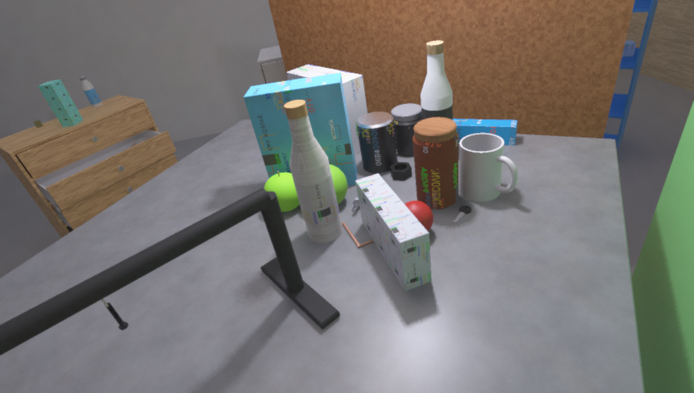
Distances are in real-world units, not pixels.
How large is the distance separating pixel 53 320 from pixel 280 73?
1676mm

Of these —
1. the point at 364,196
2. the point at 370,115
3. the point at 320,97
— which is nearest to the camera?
the point at 364,196

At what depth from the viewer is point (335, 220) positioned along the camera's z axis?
2.057 ft

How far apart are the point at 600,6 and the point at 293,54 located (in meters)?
0.879

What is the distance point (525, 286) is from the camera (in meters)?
0.503

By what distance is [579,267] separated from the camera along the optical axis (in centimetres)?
51.4

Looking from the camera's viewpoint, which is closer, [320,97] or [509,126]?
[320,97]

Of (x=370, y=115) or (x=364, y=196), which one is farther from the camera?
(x=370, y=115)

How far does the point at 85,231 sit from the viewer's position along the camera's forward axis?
2.595ft

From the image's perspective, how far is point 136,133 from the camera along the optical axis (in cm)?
204.3

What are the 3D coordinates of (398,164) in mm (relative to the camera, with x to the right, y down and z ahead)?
(105, -65, 775)

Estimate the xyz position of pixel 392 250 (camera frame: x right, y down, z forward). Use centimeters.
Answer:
(6.2, 7.4, 52.7)

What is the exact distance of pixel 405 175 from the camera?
0.754 metres

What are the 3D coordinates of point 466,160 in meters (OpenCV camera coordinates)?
(0.197, -0.059, 0.638)

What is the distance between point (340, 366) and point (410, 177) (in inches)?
16.39

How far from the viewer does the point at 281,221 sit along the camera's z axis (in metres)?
0.479

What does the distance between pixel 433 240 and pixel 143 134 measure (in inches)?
83.54

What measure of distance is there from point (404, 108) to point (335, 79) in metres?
0.199

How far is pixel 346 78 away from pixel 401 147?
187 millimetres

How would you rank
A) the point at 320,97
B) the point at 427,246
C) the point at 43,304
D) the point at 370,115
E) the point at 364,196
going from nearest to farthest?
the point at 43,304, the point at 427,246, the point at 364,196, the point at 320,97, the point at 370,115

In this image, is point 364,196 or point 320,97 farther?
point 320,97

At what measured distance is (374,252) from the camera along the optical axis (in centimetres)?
60.1

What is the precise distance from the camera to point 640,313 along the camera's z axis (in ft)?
2.670
